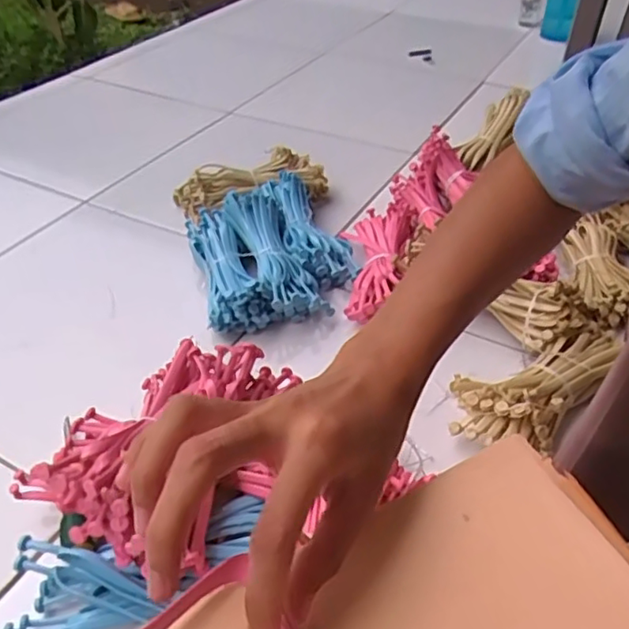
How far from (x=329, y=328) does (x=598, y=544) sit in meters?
0.488

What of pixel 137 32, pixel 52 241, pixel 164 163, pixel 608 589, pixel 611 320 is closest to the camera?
pixel 608 589

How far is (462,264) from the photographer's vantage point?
1.074 ft

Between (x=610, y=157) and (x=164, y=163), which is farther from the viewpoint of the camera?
(x=164, y=163)

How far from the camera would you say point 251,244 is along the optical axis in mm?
750

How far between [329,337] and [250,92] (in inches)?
45.95

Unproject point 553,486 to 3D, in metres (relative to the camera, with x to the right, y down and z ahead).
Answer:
(0.111, 0.080, 0.280)

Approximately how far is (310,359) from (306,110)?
77.8 cm

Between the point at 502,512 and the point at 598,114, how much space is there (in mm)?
205

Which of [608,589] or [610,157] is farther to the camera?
[610,157]

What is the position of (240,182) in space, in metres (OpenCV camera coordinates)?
(-0.106, -0.190, 0.865)

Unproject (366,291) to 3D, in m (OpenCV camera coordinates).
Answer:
(0.061, -0.026, 0.705)

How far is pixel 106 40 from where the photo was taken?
2545 mm

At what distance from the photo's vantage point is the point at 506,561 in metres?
0.262

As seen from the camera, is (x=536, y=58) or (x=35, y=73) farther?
(x=35, y=73)

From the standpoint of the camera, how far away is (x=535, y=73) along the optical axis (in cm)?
144.8

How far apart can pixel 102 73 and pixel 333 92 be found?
0.510 metres

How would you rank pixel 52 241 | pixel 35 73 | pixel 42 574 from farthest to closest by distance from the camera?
pixel 35 73 → pixel 52 241 → pixel 42 574

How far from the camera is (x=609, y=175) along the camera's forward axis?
0.311 meters

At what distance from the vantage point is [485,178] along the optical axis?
14.23 inches

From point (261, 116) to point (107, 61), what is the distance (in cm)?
38.2

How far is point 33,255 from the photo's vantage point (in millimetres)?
820

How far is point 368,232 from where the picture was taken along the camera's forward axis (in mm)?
800
